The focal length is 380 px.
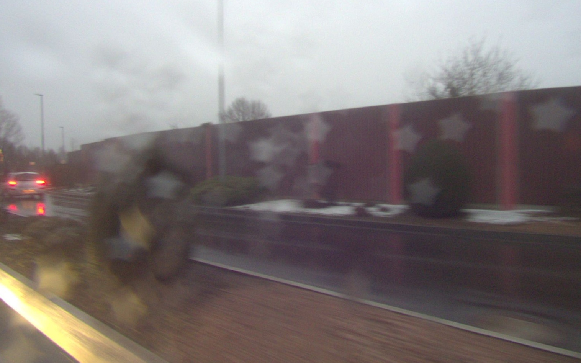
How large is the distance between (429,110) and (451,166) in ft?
8.49

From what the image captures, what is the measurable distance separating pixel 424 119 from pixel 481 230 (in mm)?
4206

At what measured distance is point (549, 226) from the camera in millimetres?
7226

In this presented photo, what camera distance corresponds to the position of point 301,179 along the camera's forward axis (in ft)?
45.0

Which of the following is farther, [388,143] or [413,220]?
[388,143]

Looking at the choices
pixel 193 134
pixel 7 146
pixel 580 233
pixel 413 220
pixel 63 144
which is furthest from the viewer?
pixel 63 144

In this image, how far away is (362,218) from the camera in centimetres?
918

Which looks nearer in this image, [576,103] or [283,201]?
[576,103]

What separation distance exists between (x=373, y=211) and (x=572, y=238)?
4153 millimetres

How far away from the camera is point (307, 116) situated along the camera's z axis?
1332 cm

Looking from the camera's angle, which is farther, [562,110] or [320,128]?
[320,128]

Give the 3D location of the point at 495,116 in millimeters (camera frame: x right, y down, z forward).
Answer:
(5257, -1623, 9681)

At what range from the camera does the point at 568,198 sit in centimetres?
891

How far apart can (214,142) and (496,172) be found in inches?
442

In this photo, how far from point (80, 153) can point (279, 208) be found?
24.2 metres

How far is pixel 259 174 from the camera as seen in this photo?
15.1m

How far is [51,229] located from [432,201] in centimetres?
770

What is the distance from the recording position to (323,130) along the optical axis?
13.0 metres

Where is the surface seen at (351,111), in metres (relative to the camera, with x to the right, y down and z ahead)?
(1.96, -2.21, 12.21)

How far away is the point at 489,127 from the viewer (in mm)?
9732

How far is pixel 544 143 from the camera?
9.17 m

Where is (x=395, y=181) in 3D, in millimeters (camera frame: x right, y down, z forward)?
(3157, -8, 11452)

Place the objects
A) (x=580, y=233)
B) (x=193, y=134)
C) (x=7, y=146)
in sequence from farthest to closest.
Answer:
(x=193, y=134) > (x=7, y=146) > (x=580, y=233)
